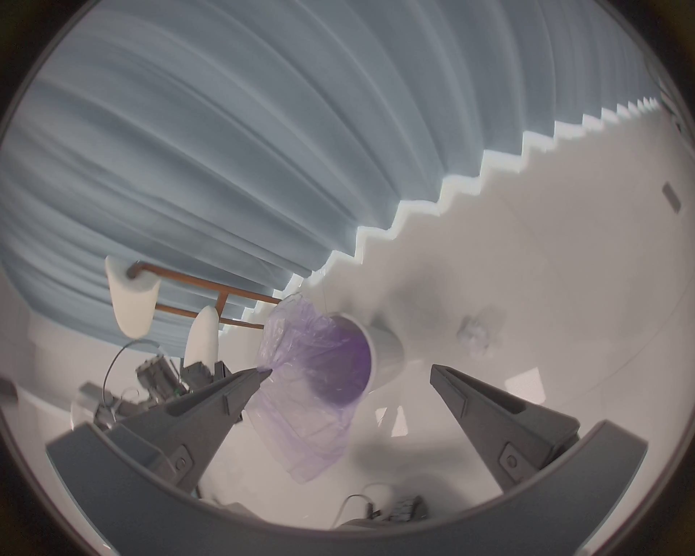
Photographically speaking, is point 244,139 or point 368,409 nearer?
point 244,139

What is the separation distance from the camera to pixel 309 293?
89.2 cm

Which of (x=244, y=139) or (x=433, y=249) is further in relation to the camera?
(x=433, y=249)

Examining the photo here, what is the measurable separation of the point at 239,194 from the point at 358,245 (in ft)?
1.606

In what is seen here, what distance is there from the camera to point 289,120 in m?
0.317

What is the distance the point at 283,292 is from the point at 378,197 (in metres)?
0.722

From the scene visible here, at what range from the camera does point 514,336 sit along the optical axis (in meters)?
0.365

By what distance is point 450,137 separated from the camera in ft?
1.356

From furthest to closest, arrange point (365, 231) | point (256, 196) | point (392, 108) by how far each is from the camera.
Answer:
point (365, 231)
point (256, 196)
point (392, 108)

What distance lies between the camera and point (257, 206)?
0.551m

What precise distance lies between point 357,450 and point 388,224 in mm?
835

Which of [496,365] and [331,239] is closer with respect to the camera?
[496,365]

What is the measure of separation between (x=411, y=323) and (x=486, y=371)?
25.9cm

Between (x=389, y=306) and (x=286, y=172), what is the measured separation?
1.744ft

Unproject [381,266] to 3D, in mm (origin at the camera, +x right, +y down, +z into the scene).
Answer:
(126, -44, 687)

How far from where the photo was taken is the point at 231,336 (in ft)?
4.251

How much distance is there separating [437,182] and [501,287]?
0.371 metres

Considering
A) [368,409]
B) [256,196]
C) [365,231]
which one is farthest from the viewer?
[365,231]

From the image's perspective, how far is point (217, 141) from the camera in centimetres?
32.8

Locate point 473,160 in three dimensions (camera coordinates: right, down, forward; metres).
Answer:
(0.392, -0.364, 0.453)

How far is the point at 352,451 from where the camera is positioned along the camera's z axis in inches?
20.76

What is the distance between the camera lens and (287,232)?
2.199 ft

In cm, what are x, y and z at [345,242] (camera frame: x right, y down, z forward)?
(-0.6, -13.5, 70.0)
